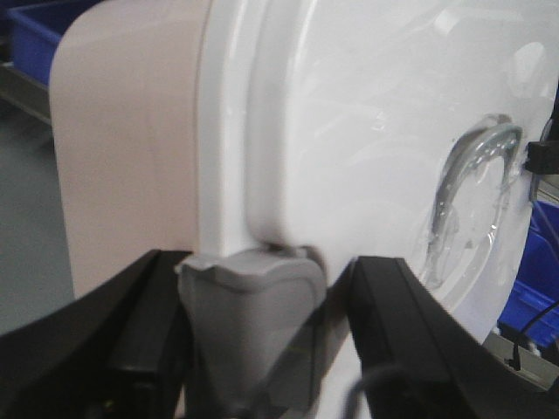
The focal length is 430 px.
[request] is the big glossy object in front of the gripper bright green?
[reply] no, the big glossy object is white.
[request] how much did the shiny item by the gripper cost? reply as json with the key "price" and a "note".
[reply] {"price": null, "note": "can't tell the price from a photo"}
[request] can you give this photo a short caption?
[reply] close-up of a gripper at a shiny object
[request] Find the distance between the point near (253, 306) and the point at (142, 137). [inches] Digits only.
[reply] 2.0
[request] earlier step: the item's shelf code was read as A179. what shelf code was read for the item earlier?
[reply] the shelf code read earlier was A179.
